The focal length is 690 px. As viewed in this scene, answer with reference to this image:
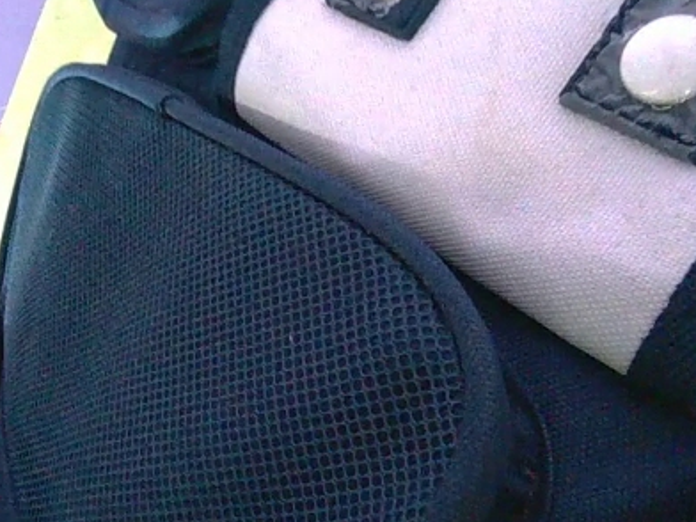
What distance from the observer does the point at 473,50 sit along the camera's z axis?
132 millimetres

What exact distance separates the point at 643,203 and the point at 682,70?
0.072 feet

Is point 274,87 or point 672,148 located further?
point 274,87

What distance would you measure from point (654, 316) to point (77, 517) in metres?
0.116

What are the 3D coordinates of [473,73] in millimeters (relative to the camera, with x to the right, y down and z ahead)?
(23, -35, 131)

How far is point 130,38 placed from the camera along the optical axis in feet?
0.662

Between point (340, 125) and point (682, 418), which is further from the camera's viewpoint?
point (340, 125)

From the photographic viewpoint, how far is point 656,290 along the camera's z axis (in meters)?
0.107

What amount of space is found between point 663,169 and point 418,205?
0.043 metres

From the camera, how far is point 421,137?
0.439 ft

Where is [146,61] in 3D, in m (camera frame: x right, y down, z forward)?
(-0.058, -0.058, 0.203)

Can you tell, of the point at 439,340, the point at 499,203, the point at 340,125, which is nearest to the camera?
the point at 439,340

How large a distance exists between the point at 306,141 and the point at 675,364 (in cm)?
8.6

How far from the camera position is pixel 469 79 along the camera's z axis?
0.131 metres

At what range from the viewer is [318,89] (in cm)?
15.0

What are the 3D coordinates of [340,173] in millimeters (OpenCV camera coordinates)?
(-2, -18, 145)

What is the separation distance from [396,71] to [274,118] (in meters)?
0.032

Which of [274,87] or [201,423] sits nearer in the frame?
[201,423]

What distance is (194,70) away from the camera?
190mm

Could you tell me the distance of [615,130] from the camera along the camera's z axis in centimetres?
11.6

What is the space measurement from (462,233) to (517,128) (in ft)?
0.069

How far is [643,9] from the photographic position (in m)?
0.118

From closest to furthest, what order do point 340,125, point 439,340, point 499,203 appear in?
point 439,340
point 499,203
point 340,125
